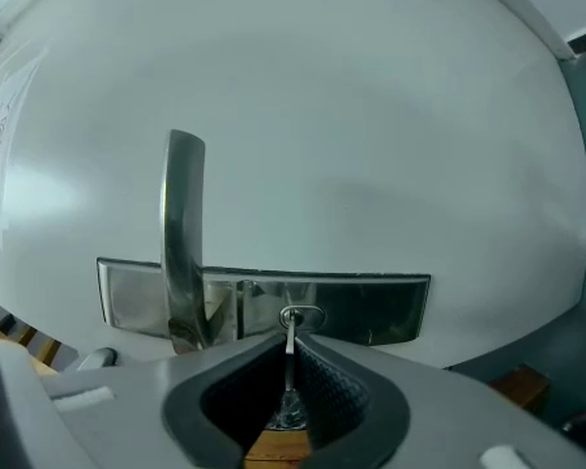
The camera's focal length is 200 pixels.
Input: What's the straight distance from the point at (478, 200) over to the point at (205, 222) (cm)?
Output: 27 cm
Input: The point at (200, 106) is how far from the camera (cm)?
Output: 15 cm
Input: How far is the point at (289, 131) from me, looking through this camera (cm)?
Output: 15 cm
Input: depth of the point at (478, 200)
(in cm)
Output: 16 cm
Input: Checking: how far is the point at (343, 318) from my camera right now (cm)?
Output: 16 cm
